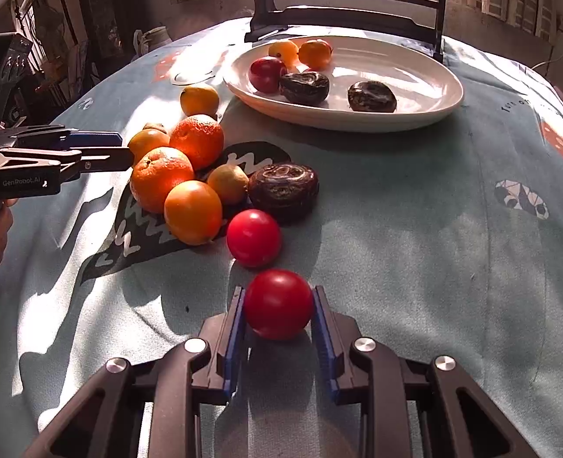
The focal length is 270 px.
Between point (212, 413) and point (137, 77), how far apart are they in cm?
49.2

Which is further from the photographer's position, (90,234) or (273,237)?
(90,234)

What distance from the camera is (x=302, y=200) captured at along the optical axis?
148 mm

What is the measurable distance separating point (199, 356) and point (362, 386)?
4.8cm

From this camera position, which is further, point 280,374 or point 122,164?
point 122,164

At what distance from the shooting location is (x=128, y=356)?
11.7cm

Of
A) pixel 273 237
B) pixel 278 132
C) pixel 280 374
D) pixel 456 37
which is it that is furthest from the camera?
pixel 456 37

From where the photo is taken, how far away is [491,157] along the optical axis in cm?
16.7

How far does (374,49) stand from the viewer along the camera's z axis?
29.5 centimetres

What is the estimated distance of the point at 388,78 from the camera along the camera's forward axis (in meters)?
0.267

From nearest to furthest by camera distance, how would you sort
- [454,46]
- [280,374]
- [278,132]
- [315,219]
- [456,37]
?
[280,374] → [315,219] → [278,132] → [454,46] → [456,37]

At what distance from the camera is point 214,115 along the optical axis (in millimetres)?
250

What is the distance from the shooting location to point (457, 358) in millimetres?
98

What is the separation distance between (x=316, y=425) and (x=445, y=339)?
0.239 ft

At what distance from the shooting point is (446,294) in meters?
0.119

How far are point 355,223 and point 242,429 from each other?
125 millimetres

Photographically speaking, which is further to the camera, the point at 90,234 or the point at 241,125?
the point at 241,125

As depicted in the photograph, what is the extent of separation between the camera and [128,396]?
55mm

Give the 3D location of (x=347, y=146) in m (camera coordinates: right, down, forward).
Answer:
(0.051, -0.064, 0.198)

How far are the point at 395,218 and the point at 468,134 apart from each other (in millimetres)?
133

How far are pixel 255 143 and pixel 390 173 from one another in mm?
108

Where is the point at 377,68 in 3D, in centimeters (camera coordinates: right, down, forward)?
(12.2, -20.5, 28.4)

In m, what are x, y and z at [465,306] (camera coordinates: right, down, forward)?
(0.096, 0.041, 0.113)
